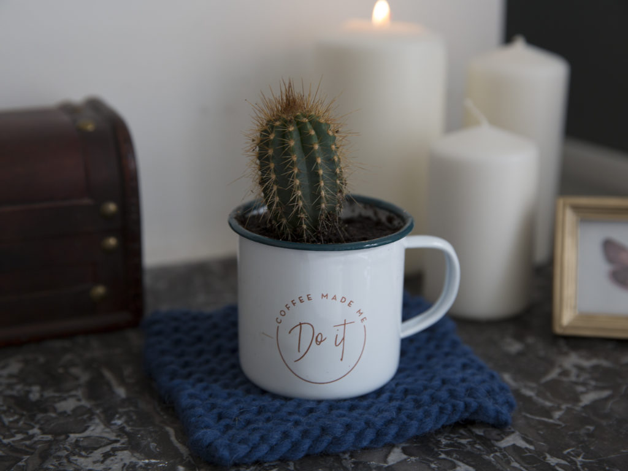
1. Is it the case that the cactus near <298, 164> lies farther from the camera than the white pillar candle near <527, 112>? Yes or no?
no
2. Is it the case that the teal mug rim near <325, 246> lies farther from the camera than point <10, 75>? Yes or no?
no
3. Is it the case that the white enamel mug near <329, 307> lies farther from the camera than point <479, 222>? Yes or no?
no
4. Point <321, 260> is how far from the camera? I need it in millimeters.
493 millimeters
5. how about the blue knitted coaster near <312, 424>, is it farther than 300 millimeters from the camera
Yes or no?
yes
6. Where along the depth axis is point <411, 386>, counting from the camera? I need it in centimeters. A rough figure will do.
53 centimeters
